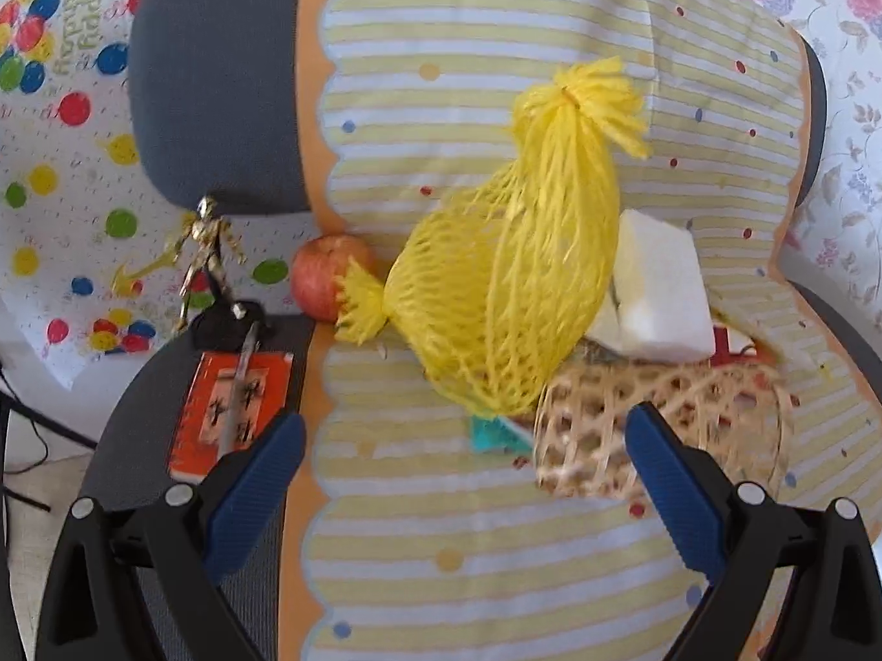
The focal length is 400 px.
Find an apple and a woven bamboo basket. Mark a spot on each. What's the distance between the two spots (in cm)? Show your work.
Apple: at (320, 261), depth ≈ 30.2 cm
Woven bamboo basket: at (733, 409), depth ≈ 15.9 cm
Gap across the image ≈ 26.1 cm
Depth gap = 30.2 - 15.9 = 14.3 cm
Distance = √(gap across the image² + depth gap²) = √(26.1² + 14.3²) = 29.8 cm
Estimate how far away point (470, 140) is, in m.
0.287
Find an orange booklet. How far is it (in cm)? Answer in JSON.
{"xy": [201, 421], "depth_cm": 22.1}
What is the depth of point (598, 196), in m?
0.161
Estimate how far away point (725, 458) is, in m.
0.152
